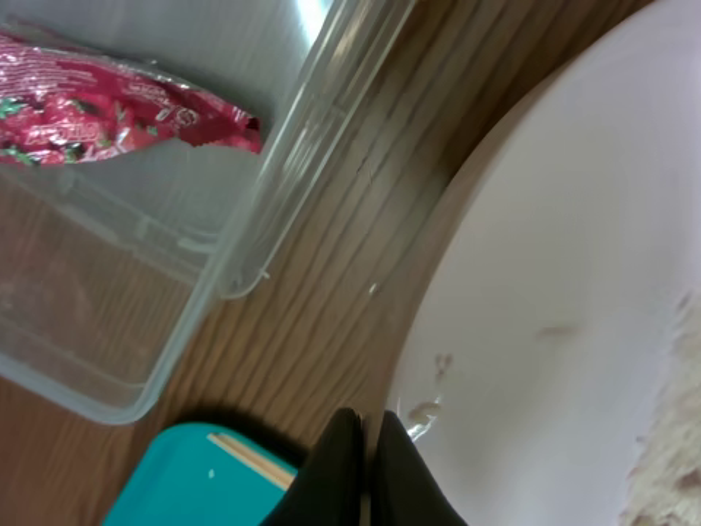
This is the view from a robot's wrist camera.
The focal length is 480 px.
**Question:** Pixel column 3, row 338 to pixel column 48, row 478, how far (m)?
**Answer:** Roughly 0.124 metres.

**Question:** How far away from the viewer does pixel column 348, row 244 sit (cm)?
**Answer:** Its depth is about 24.7 centimetres.

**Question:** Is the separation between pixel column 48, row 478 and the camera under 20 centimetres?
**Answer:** no

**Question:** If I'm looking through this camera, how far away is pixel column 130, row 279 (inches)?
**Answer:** Maybe 11.1 inches.

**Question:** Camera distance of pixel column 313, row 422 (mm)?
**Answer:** Somewhere near 296 millimetres.

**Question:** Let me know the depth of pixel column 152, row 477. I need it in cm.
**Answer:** Somewhere near 33.5 centimetres.

